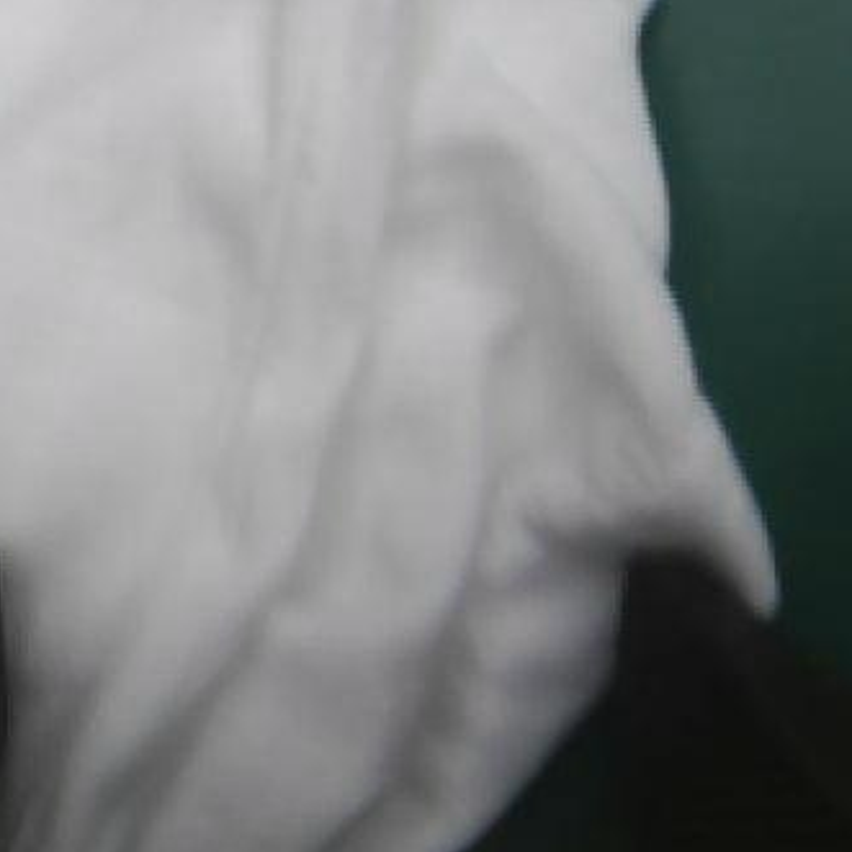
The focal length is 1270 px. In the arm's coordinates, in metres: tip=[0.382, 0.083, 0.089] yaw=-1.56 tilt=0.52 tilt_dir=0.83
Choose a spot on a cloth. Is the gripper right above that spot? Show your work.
Cloth: at (75, 158)
Spot straight below the gripper: (312, 640)
Error right in the image ≈ -0.029 m
Error up in the image ≈ 0.047 m
Image right, in the arm's axes = (cos(yaw), sin(yaw)) = (cos(-1.56), sin(-1.56)) = (0.011, -1.000)
Image up, in the arm's axes = (-sin(yaw), cos(yaw)) = (1.000, 0.011)
Move = error right · image right + error up · image up = -0.029 · (0.011, -1.000) + 0.047 · (1.000, 0.011) = (0.047, 0.030) m
Goal = tip + move = (0.382, 0.083) + (0.047, 0.030) = (0.429, 0.113) m
Length of the move = √(0.047² + 0.030²) = 0.056 m
Lined up (within 0.02 m)? 0.056 ≥ 0.02, so no
